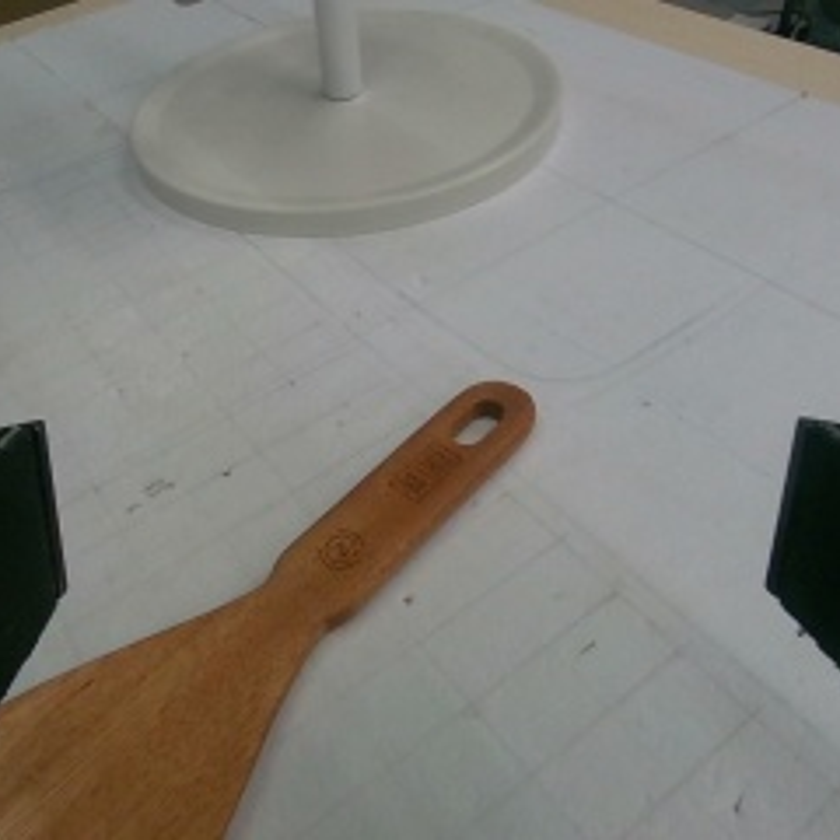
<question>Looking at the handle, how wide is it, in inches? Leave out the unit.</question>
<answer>1</answer>
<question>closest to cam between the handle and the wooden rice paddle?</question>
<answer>wooden rice paddle</answer>
